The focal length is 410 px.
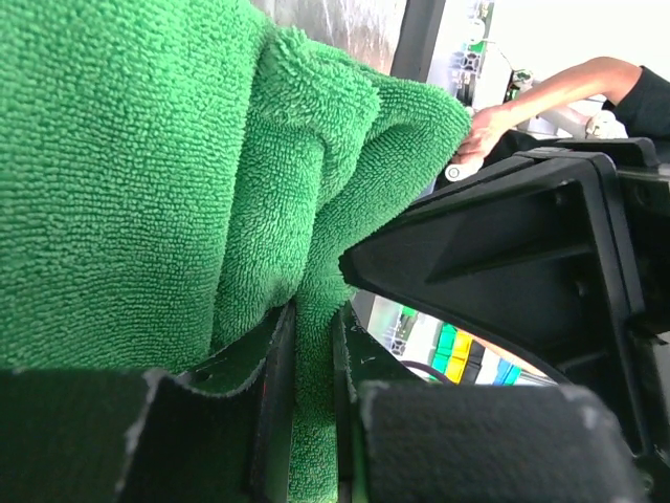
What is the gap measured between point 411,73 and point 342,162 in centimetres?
23.2

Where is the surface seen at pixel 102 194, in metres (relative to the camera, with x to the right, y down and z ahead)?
(-0.038, -0.010, 0.067)

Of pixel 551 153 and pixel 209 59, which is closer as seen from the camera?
pixel 209 59

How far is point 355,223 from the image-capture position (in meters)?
0.123

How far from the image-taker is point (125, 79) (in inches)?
2.47

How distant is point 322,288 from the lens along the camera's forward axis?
0.126 metres

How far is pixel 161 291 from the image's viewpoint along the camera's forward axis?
0.084 metres

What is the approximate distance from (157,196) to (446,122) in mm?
76

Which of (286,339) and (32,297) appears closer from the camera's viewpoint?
(32,297)

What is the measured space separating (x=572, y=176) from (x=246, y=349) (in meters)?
0.097

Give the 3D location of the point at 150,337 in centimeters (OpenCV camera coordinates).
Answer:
(-3.9, 1.8, 8.6)

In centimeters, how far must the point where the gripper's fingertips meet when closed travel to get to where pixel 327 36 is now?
10.0

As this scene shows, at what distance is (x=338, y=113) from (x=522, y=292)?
86 millimetres

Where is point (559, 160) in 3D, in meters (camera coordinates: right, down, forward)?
(0.067, -0.027, 0.120)

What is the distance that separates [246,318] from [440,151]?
0.227 ft

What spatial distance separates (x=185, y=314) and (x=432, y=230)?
80mm

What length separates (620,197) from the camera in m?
0.112

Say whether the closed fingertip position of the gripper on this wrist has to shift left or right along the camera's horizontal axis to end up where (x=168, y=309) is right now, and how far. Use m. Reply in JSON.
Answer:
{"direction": "left", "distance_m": 0.029}

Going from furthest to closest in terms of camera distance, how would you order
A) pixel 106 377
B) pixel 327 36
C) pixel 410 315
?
pixel 410 315 → pixel 327 36 → pixel 106 377

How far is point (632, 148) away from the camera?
0.374 feet

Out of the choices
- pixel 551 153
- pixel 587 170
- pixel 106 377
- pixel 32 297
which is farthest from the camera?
pixel 551 153

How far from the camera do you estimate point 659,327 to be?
0.372 ft

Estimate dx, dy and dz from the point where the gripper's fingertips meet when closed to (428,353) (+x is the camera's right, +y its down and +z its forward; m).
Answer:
(0.515, 0.514, 2.041)

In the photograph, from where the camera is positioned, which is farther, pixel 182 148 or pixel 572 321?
pixel 572 321

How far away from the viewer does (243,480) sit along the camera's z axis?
0.066 m

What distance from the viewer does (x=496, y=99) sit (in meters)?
1.011

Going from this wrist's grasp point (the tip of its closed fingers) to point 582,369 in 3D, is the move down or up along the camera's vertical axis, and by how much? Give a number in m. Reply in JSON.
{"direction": "down", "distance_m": 0.020}
